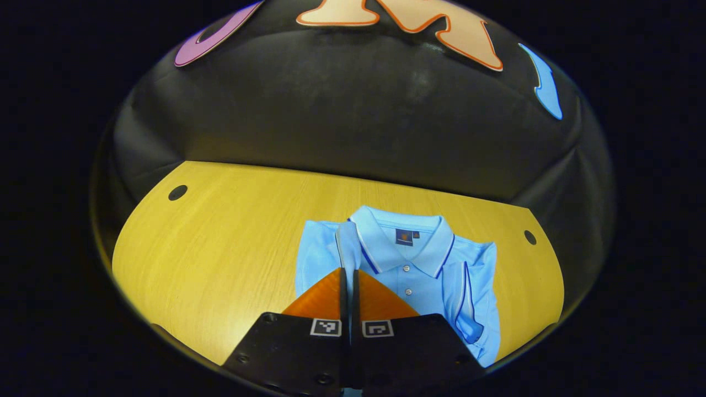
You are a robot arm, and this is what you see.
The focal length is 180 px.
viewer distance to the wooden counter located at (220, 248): 7 in
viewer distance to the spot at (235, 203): 9 in
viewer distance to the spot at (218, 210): 9 in
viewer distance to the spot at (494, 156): 10 in
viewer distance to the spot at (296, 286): 6 in
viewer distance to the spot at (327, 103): 9 in
